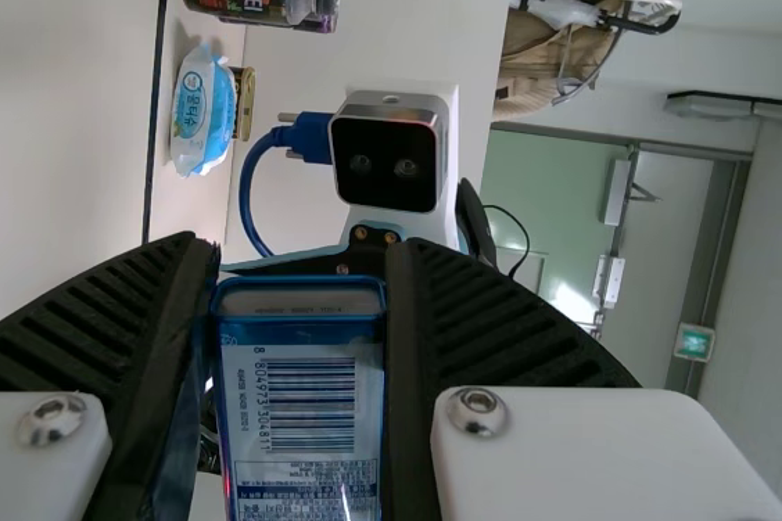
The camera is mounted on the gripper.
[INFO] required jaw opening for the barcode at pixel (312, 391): 1.7 centimeters
